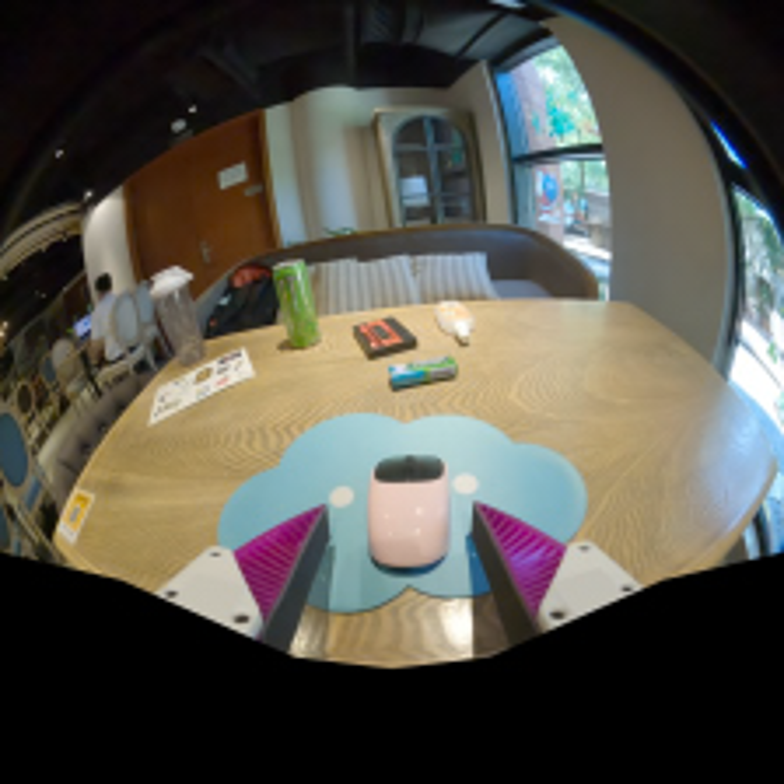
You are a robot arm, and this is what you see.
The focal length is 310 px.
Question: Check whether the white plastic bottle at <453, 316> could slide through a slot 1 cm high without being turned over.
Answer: no

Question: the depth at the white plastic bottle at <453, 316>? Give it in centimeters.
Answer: 48.9

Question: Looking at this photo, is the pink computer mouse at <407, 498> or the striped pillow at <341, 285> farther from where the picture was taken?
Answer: striped pillow

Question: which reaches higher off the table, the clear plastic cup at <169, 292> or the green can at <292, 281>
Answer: clear plastic cup

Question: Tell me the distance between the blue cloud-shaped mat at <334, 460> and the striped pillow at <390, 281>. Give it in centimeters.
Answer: 107.7

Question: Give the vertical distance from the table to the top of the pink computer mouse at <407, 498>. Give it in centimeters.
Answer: 3.4

